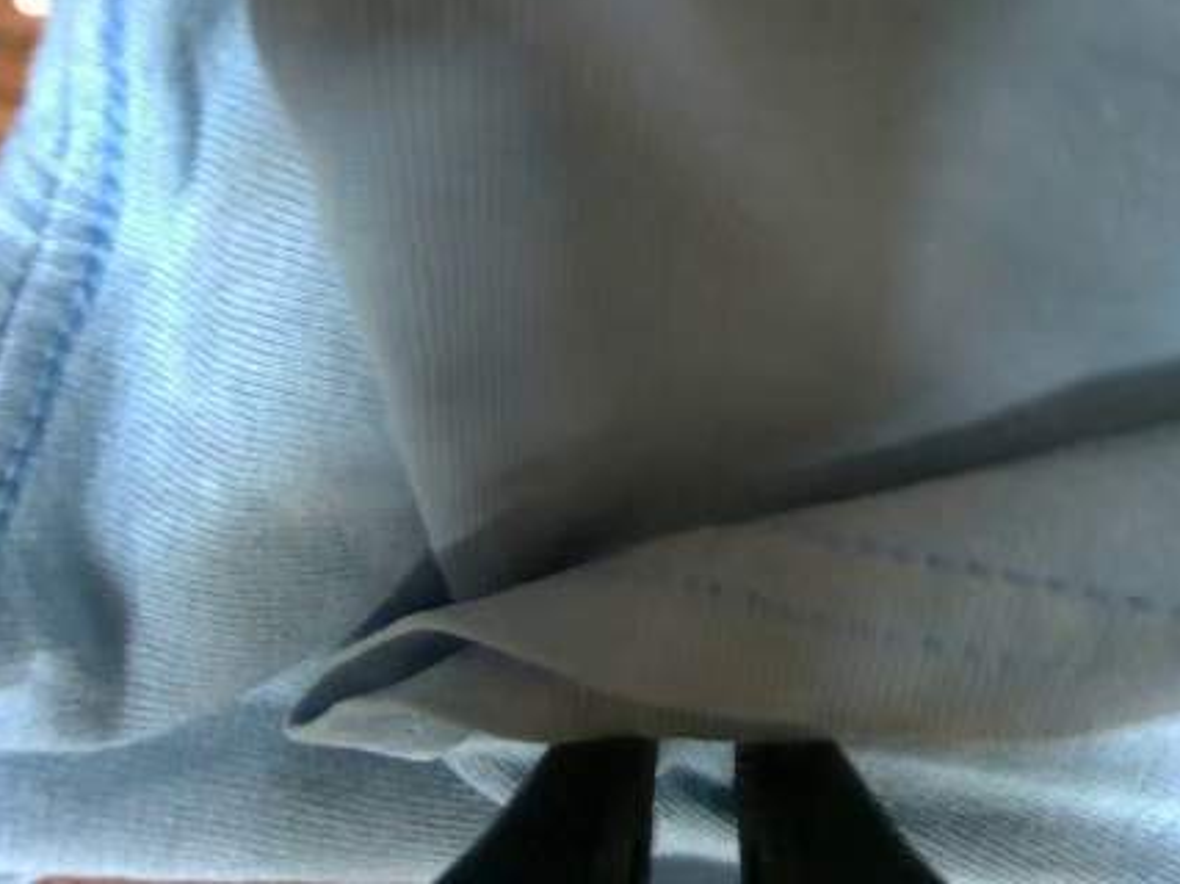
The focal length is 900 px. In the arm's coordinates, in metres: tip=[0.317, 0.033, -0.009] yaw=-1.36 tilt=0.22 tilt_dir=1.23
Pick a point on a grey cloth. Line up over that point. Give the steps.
Grey cloth: pixel (855, 299)
Going straight down, the gripper lands at: (693, 706)
Gap right in the image ≈ 0.013 m
Gap up in the image ≈ 0.042 m
Image right, in the arm's axes = (cos(yaw), sin(yaw)) = (cos(-1.36), sin(-1.36)) = (0.209, -0.978)
Image up, in the arm's axes = (-sin(yaw), cos(yaw)) = (0.978, 0.209)
Move = gap right * image right + gap up * image up = 0.013 * (0.209, -0.978) + 0.042 * (0.978, 0.209) = (0.044, -0.004) m
New position = tip + move = (0.317, 0.033) + (0.044, -0.004) = (0.361, 0.029) m
Length of the move = sqrt(0.044^2 + (-0.004)^2) = 0.044 m
Lined up before moving (within 0.02 m)? 0.044 >= 0.02, so no
